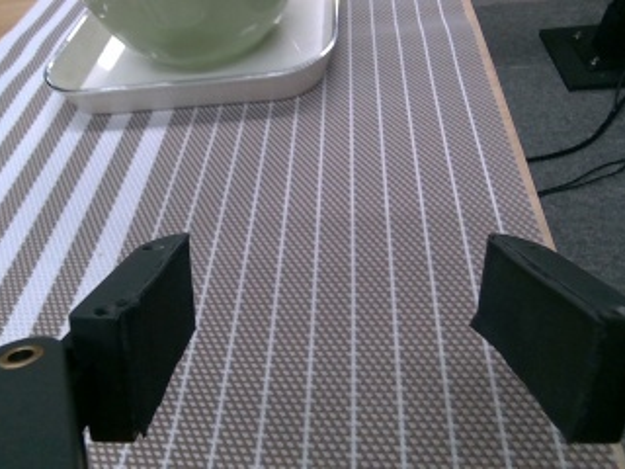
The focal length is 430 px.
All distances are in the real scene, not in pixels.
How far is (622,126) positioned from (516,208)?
3.882 feet

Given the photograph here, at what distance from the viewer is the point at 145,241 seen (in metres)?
0.164

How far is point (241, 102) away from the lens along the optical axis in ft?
0.677

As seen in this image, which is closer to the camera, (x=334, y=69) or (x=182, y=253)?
(x=182, y=253)

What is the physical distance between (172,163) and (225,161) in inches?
0.97

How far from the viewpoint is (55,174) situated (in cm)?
19.4

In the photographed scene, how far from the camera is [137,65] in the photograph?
0.239m

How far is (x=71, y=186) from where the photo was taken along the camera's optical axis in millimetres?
188

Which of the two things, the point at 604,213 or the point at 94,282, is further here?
the point at 604,213

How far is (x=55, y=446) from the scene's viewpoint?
0.047m

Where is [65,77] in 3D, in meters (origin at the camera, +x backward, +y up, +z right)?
(-0.222, 0.084, -0.132)

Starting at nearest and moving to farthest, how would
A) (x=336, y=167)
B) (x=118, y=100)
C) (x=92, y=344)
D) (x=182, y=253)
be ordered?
(x=92, y=344) → (x=182, y=253) → (x=336, y=167) → (x=118, y=100)

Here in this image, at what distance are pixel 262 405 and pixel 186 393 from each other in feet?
0.079

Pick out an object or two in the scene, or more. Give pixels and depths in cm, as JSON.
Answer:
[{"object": "bowl", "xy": [186, 28], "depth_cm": 18.8}, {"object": "tray", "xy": [211, 83], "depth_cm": 19.7}]

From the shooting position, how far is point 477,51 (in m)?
0.212

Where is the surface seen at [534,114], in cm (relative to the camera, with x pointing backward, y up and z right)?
(-113.4, 31.9, 58.7)

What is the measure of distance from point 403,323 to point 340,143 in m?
0.086

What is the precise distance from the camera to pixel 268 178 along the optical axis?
17.6 cm
